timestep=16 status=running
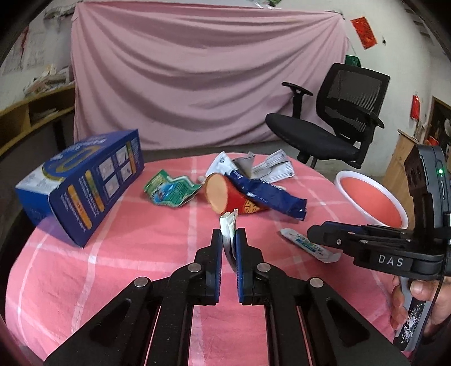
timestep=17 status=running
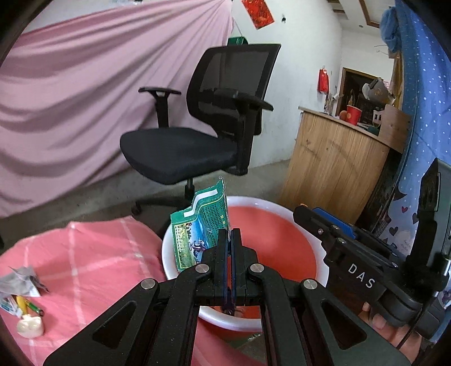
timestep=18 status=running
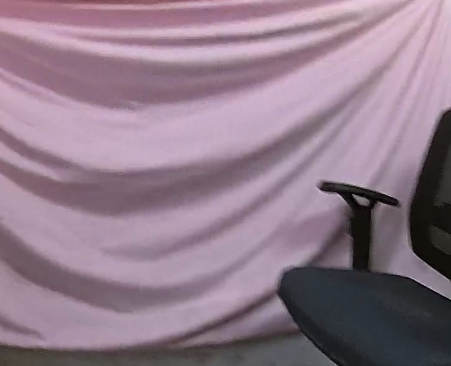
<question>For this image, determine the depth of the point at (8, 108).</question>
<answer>approximately 87.4 cm</answer>
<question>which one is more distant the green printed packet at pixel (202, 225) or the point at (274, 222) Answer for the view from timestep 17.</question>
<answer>the point at (274, 222)</answer>
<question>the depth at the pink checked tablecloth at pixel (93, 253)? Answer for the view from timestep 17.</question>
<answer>approximately 17.8 cm</answer>
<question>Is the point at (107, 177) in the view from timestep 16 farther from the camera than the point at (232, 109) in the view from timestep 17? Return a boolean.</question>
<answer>false</answer>
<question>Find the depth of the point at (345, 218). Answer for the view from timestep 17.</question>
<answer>approximately 60.0 cm</answer>
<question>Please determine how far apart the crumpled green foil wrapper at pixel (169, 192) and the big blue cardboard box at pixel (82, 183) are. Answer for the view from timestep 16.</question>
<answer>approximately 12.1 cm</answer>
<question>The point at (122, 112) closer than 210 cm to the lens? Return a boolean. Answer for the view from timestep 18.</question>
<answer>true</answer>
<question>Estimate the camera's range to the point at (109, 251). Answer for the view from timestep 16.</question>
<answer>approximately 14.1 cm</answer>
